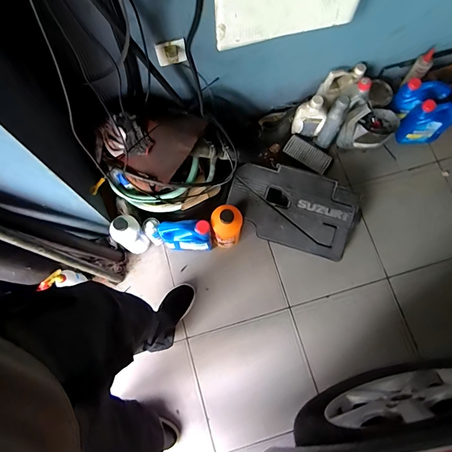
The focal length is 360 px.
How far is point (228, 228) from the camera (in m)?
1.278
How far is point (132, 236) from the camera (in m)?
1.302
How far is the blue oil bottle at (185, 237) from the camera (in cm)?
135.1
